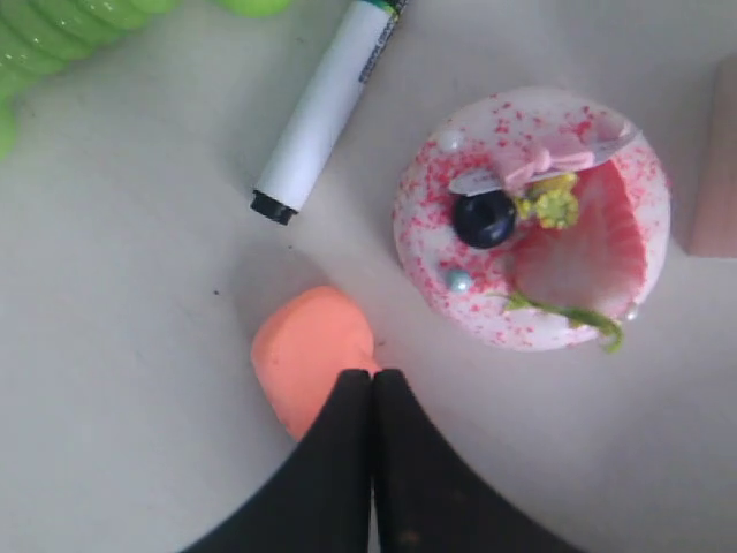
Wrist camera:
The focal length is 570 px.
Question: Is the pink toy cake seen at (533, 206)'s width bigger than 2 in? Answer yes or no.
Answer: Yes

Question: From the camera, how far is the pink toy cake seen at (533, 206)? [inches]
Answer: The z-distance from the camera to the pink toy cake seen at (533, 206) is 4.9 in.

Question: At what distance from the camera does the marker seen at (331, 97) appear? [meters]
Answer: The marker seen at (331, 97) lies at roughly 0.168 m from the camera.

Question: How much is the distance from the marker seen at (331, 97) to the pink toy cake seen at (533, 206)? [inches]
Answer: From the marker seen at (331, 97) to the pink toy cake seen at (533, 206) it is 2.9 in.

